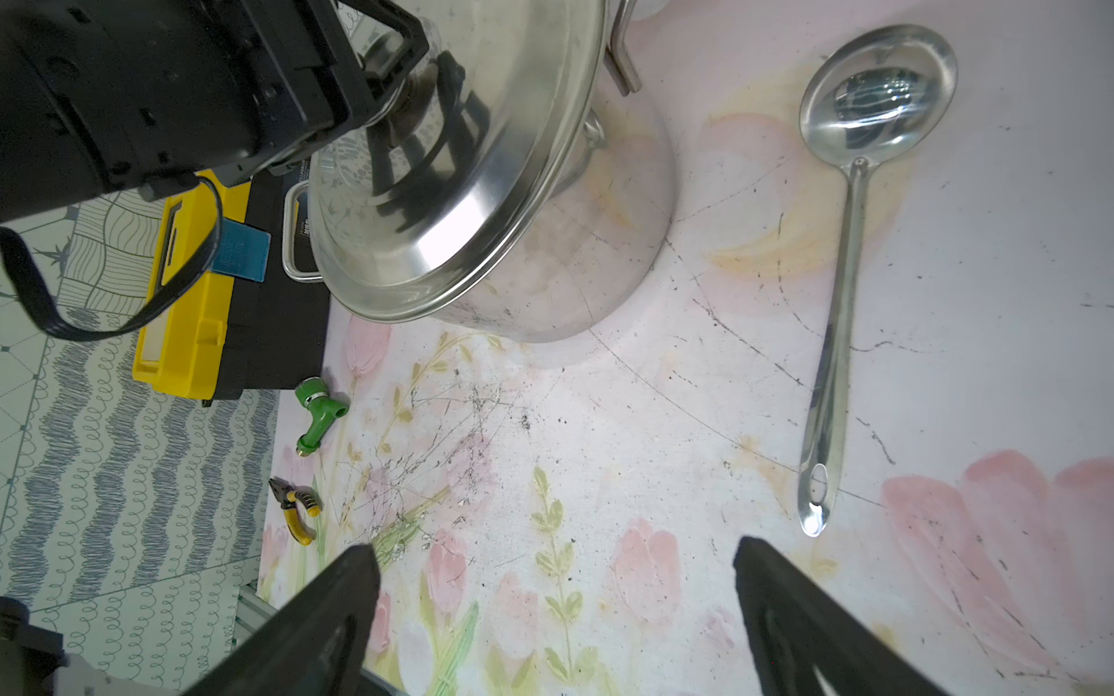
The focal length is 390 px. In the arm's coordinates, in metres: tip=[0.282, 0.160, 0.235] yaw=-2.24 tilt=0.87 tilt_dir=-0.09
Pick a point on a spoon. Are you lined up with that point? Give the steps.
Spoon: pixel (879, 90)
Spot straight below the gripper: (724, 484)
Error right in the picture ≈ 0.112 m
Error up in the picture ≈ 0.213 m
Picture right, in the arm's axes = (cos(yaw), sin(yaw)) = (cos(-2.24), sin(-2.24)) = (-0.620, -0.784)
Picture up, in the arm's axes = (-sin(yaw), cos(yaw)) = (0.784, -0.620)
Move = error right × picture right + error up × picture up = 0.112 × (-0.620, -0.784) + 0.213 × (0.784, -0.620) = (0.098, -0.220) m
Goal = tip + move = (0.282, 0.160) + (0.098, -0.220) = (0.380, -0.060) m
Length of the move = √(0.098² + (-0.220)²) = 0.241 m
Lined up (within 0.02 m)? 0.241 ≥ 0.02, so no
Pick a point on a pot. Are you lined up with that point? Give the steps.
Pot: pixel (489, 216)
Spot straight below the gripper: (724, 484)
Error right in the picture ≈ -0.070 m
Error up in the picture ≈ 0.131 m
Picture right, in the arm's axes = (cos(yaw), sin(yaw)) = (cos(-2.24), sin(-2.24)) = (-0.620, -0.784)
Picture up, in the arm's axes = (-sin(yaw), cos(yaw)) = (0.784, -0.620)
Move = error right × picture right + error up × picture up = -0.070 × (-0.620, -0.784) + 0.131 × (0.784, -0.620) = (0.146, -0.026) m
Goal = tip + move = (0.282, 0.160) + (0.146, -0.026) = (0.428, 0.134) m
Length of the move = √(0.146² + (-0.026)²) = 0.148 m
Lined up (within 0.02 m)? 0.148 ≥ 0.02, so no
